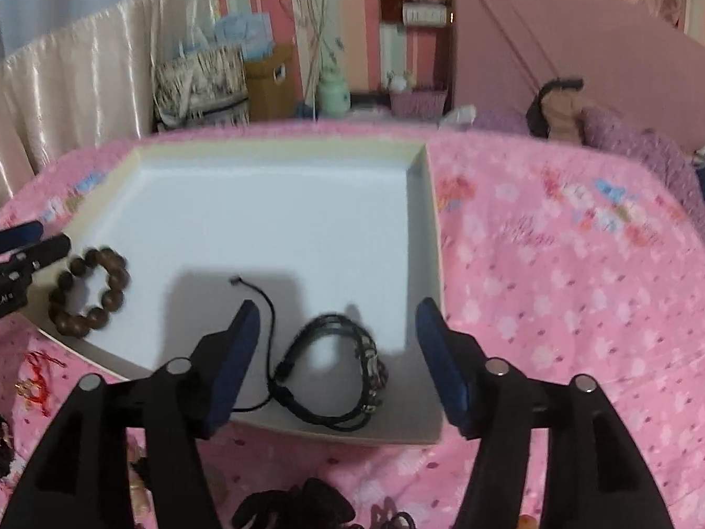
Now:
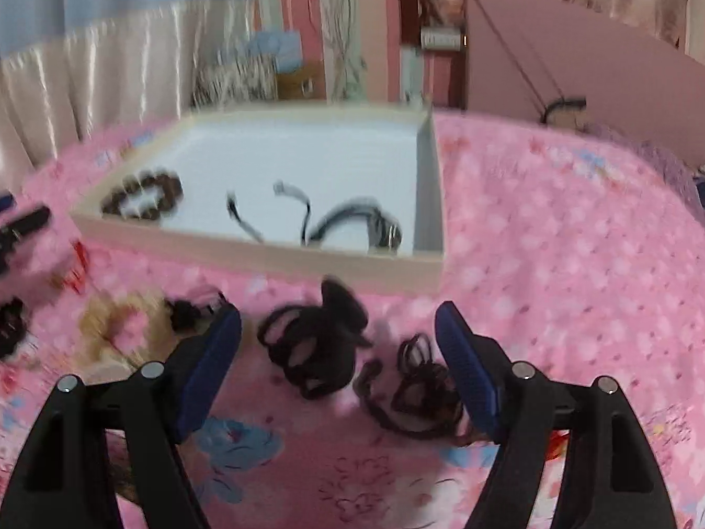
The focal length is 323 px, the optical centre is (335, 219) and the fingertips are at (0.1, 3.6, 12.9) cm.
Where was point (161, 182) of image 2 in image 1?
[105, 262]
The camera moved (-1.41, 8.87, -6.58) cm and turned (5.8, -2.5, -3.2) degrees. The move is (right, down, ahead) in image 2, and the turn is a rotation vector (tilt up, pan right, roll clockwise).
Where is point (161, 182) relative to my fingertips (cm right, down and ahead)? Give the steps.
In image 1: (105, 262)
Lens distortion: too large to triangulate
Depth ≈ 29.3 cm
Right of the camera ≈ -17.8 cm
Down from the camera ≈ -3.8 cm
From the fingertips = (right, down, depth) - fingertips = (-17.8, -3.8, 29.3) - (0.1, 3.6, 12.9) = (-17.9, -7.4, 16.4) cm
Is that point where the fingertips would close? no
